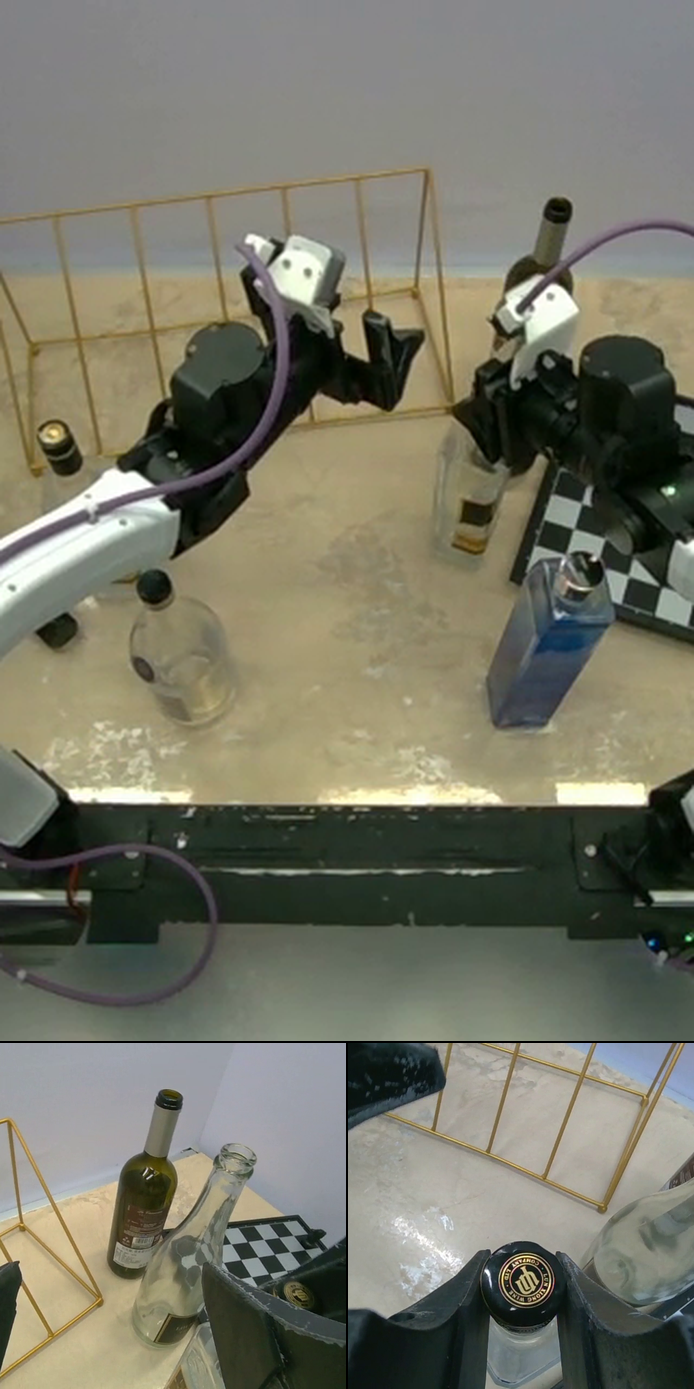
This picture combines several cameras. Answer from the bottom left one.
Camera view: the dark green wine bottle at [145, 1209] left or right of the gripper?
Right
